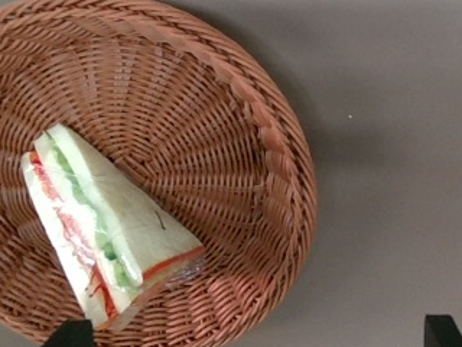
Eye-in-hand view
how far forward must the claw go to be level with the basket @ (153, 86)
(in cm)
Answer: 26.3 centimeters.
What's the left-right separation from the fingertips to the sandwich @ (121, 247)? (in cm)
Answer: Left by 9.9 centimeters.
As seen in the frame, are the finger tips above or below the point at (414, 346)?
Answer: Above.
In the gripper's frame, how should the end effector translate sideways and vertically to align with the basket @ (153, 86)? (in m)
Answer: Left by 0.093 meters, up by 0.034 meters.
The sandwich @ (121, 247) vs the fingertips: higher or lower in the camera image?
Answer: Higher.
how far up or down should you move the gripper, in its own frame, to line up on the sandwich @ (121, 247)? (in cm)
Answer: Down by 6.2 centimeters.
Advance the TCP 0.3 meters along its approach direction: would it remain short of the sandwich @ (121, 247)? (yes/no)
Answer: No.
